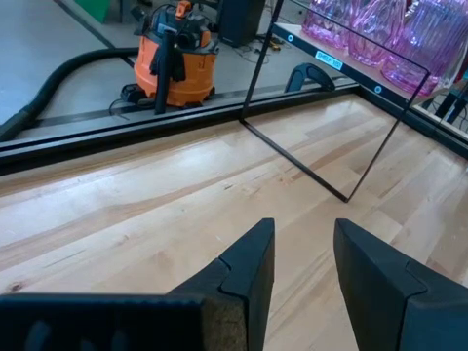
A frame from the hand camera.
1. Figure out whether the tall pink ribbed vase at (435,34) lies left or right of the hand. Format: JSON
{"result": "right"}
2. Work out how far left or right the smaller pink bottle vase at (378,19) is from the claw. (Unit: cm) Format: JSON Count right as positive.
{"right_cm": 10.0}
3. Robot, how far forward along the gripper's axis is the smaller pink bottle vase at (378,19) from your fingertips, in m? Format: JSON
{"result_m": 0.297}
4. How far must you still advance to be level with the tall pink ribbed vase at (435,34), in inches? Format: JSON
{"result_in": 10.3}
